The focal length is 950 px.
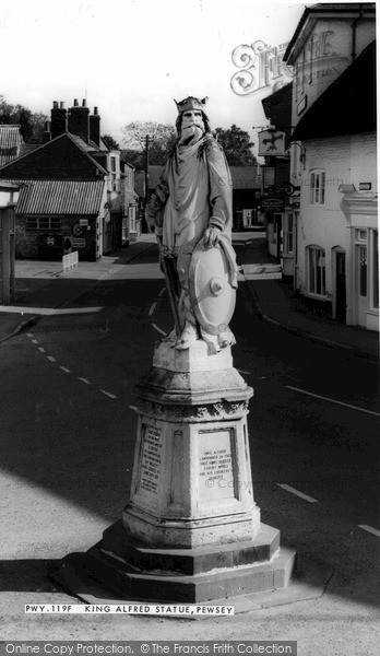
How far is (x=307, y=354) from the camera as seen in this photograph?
25250mm

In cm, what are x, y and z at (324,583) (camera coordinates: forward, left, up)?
(927, -132, -250)

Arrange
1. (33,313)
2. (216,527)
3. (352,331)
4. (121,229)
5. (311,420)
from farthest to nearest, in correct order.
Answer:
(121,229) → (33,313) → (352,331) → (311,420) → (216,527)

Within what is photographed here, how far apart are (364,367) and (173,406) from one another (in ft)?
48.8

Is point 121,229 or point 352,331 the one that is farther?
point 121,229

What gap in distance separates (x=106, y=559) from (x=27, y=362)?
15.1 metres

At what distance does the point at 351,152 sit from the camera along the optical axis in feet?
104

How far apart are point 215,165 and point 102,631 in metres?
4.38

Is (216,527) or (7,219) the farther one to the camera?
(7,219)

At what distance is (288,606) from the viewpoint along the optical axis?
345 inches

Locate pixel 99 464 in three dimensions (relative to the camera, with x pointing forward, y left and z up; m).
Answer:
(13.87, 1.32, -1.99)

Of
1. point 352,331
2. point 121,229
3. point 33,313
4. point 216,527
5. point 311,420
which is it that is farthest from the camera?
point 121,229

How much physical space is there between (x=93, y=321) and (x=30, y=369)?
33.2ft

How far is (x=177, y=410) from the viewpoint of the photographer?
357 inches

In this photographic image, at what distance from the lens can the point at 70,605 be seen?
8.33 meters

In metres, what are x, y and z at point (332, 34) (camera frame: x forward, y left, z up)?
(34.91, -5.26, 10.81)

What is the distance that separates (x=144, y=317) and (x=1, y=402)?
15.6 meters

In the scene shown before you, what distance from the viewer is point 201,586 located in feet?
28.6

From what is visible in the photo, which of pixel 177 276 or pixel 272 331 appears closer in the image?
pixel 177 276

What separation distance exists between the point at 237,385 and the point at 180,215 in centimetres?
175

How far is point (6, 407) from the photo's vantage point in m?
18.0

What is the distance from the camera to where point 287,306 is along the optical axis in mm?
36938

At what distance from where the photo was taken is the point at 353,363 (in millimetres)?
24016
